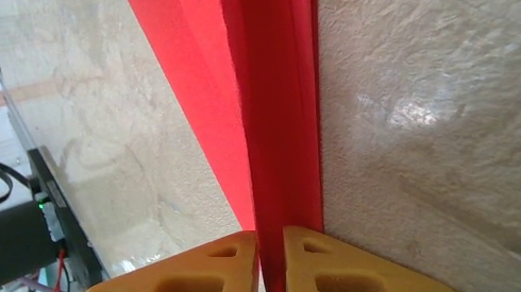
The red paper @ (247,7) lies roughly 5.4 centimetres from the fingertips.
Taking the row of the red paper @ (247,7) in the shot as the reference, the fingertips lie below it.
